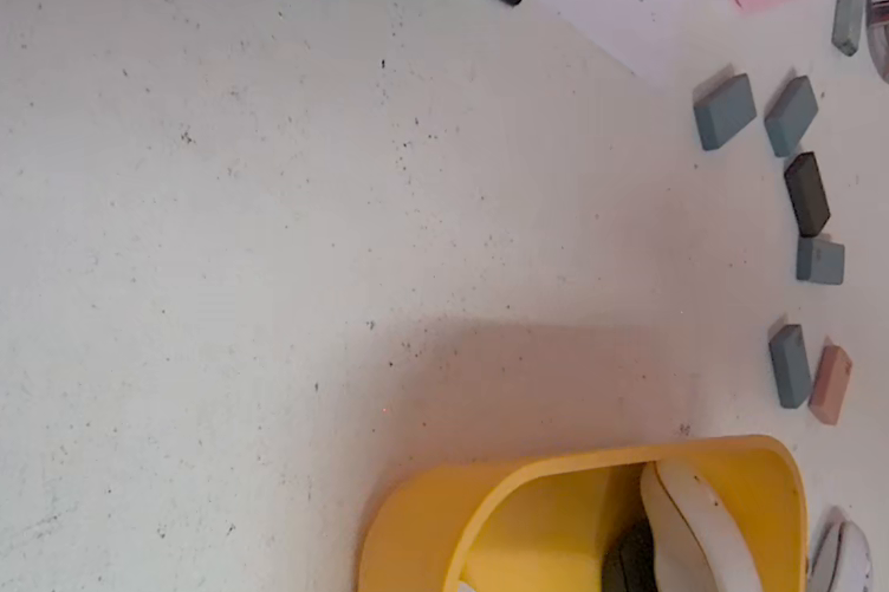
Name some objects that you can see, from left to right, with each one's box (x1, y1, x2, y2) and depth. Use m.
1. gray eraser: [694, 74, 757, 151]; 0.442 m
2. gray eraser: [765, 76, 818, 158]; 0.484 m
3. gray eraser: [768, 323, 812, 409]; 0.502 m
4. gray eraser: [784, 151, 831, 239]; 0.501 m
5. gray eraser: [797, 236, 844, 285]; 0.515 m
6. pink eraser: [809, 343, 852, 425]; 0.536 m

